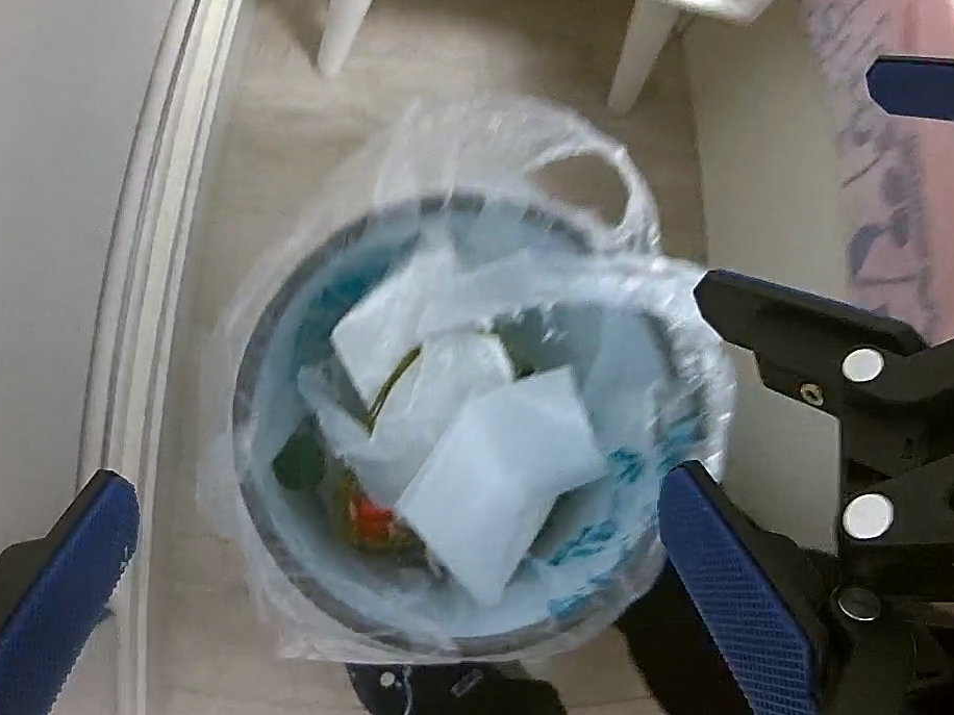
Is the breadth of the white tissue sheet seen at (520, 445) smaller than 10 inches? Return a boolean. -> true
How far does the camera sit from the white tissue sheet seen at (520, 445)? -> 13.9 inches
